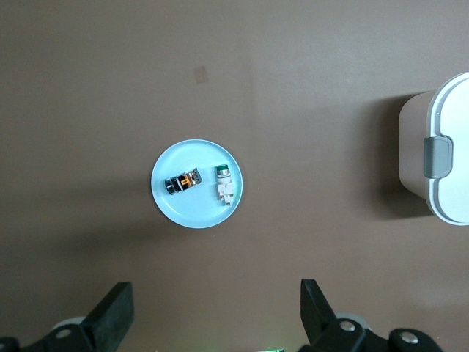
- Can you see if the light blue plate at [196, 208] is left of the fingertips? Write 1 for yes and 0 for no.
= 1
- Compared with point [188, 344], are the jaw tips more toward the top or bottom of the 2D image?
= top
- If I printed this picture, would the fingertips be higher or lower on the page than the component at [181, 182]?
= lower
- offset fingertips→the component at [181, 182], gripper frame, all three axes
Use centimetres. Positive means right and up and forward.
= (-10, 2, 39)
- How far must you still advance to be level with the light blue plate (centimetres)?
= 43
